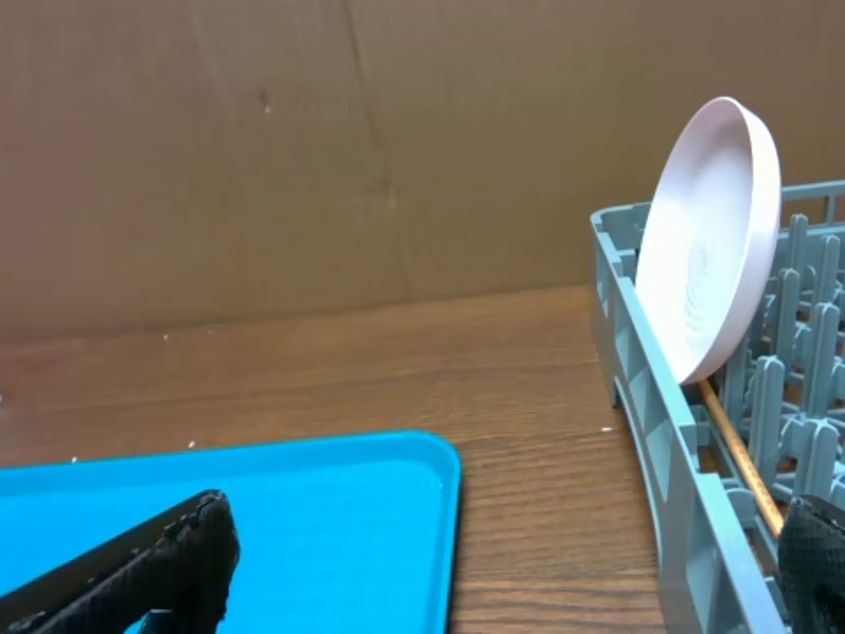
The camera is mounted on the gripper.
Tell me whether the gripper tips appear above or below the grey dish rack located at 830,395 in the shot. Below.
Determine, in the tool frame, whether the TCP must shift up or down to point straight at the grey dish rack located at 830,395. Down.
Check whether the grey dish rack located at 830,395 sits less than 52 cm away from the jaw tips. Yes.
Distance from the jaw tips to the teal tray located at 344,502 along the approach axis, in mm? 211 mm.
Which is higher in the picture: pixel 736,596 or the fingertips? The fingertips.
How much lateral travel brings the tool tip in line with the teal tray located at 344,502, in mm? Left 105 mm.
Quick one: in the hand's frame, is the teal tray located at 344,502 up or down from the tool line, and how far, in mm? Down 191 mm.
